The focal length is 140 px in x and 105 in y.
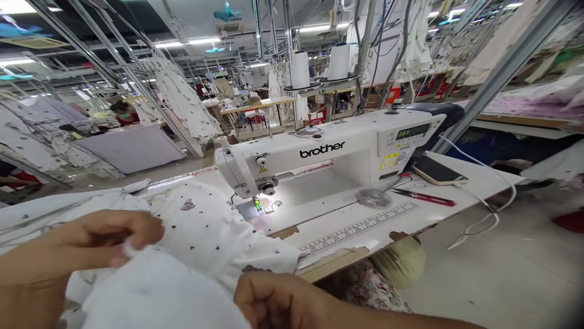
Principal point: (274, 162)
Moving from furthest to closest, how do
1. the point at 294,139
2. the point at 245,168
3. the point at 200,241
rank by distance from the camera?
the point at 200,241, the point at 294,139, the point at 245,168

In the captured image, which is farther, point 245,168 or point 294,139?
point 294,139

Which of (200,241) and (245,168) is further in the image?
(200,241)

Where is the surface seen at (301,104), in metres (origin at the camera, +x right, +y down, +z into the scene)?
(0.458, -1.324, 2.427)

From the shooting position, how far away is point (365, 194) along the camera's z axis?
348mm

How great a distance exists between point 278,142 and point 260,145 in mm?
35

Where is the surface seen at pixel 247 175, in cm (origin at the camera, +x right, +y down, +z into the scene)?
(-4.6, 2.6, 24.2)

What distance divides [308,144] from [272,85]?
2.828 meters

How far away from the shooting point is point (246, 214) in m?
0.355

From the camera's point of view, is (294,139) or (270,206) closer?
(294,139)

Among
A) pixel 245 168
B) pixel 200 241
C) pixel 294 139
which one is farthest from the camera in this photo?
pixel 200 241

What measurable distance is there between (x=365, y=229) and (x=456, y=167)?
38.1 cm

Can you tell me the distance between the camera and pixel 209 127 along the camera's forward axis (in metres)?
2.187

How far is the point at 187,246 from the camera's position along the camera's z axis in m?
0.301

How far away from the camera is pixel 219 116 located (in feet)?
10.775

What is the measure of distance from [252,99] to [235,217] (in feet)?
7.163

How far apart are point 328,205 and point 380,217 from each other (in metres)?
0.104

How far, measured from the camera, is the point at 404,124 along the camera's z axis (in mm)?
274

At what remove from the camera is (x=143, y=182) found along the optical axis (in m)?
0.566

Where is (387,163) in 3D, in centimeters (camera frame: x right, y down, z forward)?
(27.5, -0.2, 34.5)

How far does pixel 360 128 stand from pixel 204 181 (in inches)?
19.59

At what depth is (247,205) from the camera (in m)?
0.381

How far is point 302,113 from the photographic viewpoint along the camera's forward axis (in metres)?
2.573
